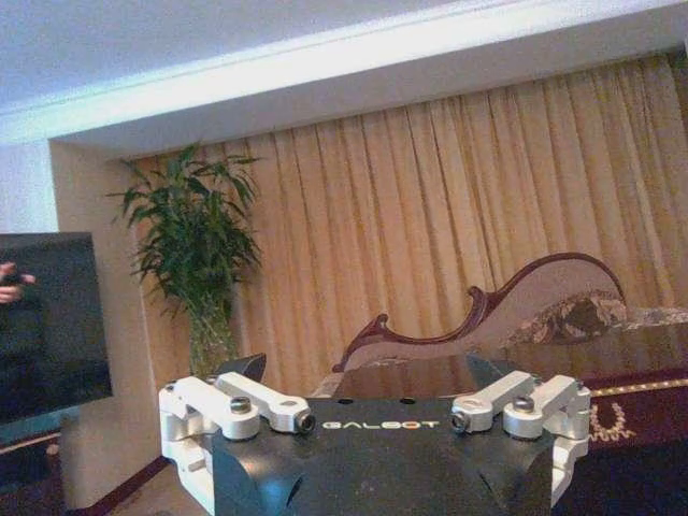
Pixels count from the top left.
> Give me the depth of the point at (647, 246).
2.88 meters.
> Can you tell me whether the point at (352, 343) or the point at (116, 249) is closer to the camera?
The point at (352, 343).
> For this image, determine the depth of the point at (297, 228).
3.16 meters.
> Let me know the depth of the point at (171, 275).
2.42 meters.
> I want to know how far the point at (63, 467) is from the camera.
2.39 meters.
> Let me know the depth of the point at (388, 68).
2.39 meters.
